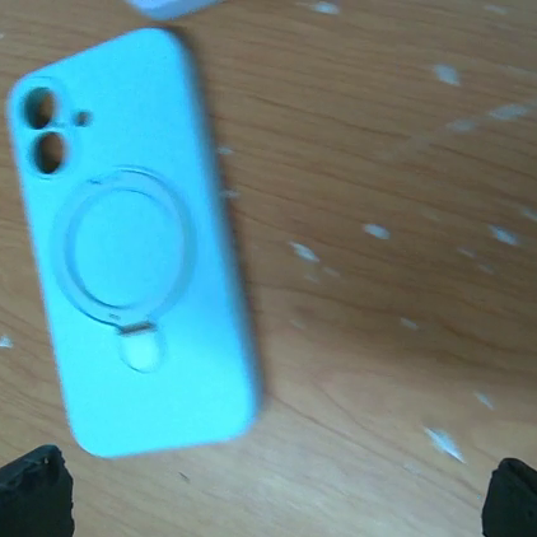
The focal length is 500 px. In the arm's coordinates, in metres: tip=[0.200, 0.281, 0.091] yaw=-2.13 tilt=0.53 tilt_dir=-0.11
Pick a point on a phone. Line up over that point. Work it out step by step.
Phone: pixel (116, 158)
Spot straight below the gripper: (340, 393)
Offset right in the picture ≈ -0.079 m
Offset up in the picture ≈ 0.085 m
Picture right, in the arm's axes = (cos(yaw), sin(yaw)) = (cos(-2.13), sin(-2.13)) = (-0.531, -0.848)
Picture up, in the arm's axes = (-sin(yaw), cos(yaw)) = (0.848, -0.531)
Move = offset right · picture right + offset up · picture up = -0.079 · (-0.531, -0.848) + 0.085 · (0.848, -0.531) = (0.114, 0.022) m
Goal = tip + move = (0.200, 0.281) + (0.114, 0.022) = (0.314, 0.303) m
Distance to move = √(0.114² + 0.022²) = 0.116 m
Already lined up (within 0.02 m)? 0.116 ≥ 0.02, so no
